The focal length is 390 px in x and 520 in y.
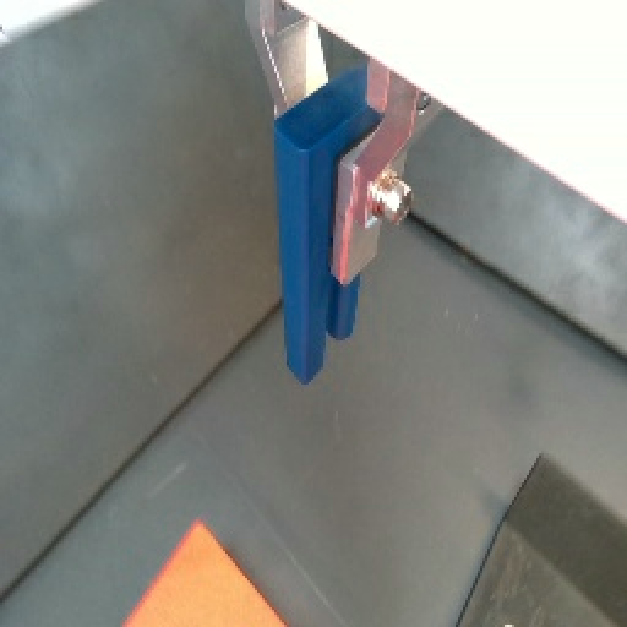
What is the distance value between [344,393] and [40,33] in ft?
0.90

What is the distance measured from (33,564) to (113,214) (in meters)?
0.18

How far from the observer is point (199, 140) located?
11.61 inches

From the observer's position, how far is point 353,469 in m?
0.27

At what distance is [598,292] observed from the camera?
301 mm

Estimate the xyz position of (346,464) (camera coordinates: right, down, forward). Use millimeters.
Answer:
(28, 78, 271)

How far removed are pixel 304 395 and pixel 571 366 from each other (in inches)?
8.37

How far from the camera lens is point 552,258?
317 millimetres

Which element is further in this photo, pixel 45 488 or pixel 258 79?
pixel 258 79

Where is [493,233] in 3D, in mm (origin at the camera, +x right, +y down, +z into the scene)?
(167, -55, 340)

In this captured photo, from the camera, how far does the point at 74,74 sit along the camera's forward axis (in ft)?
0.82

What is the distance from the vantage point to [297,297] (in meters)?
0.15

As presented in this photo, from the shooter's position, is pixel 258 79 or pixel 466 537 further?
pixel 258 79

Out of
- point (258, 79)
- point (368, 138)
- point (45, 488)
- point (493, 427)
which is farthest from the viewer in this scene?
point (258, 79)

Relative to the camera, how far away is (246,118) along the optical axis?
0.32 meters

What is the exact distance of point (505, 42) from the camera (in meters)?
0.07

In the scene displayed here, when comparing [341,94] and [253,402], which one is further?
[253,402]

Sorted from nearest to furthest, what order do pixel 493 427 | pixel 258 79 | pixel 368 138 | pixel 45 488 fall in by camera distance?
1. pixel 368 138
2. pixel 45 488
3. pixel 493 427
4. pixel 258 79

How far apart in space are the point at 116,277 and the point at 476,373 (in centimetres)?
27.4

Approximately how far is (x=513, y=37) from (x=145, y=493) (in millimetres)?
280

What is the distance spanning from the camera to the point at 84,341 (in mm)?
254

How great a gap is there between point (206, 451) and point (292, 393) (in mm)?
71

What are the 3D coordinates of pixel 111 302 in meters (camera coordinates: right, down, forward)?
(-0.134, -0.007, 0.263)
